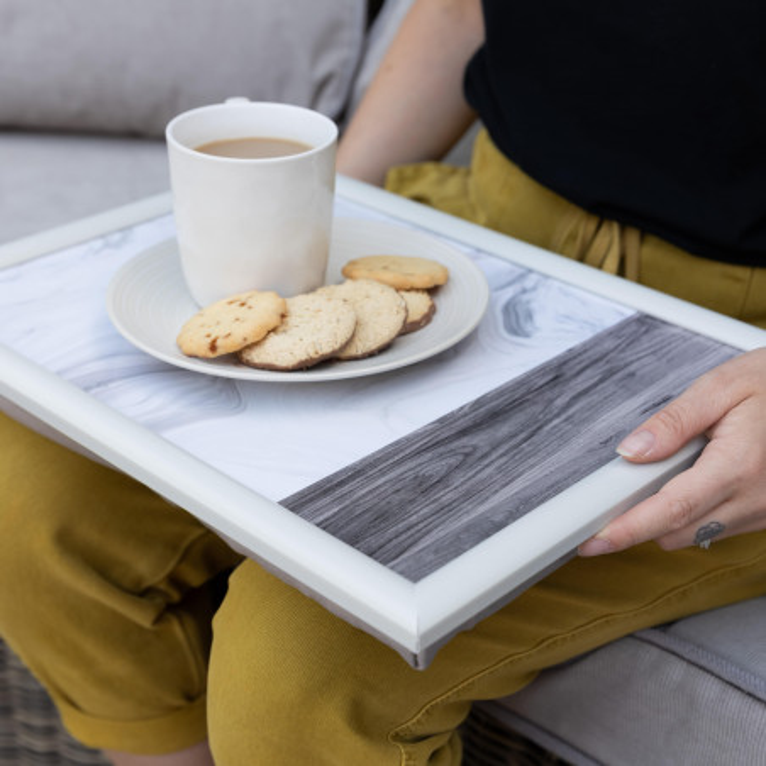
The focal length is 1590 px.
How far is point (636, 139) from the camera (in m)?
0.982
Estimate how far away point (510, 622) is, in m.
0.868
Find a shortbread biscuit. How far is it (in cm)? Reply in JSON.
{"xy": [304, 334], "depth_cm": 80.3}
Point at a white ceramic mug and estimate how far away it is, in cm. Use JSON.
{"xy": [251, 200], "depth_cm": 82.0}
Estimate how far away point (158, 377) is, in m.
0.817
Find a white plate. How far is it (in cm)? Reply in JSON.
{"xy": [172, 304], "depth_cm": 87.4}
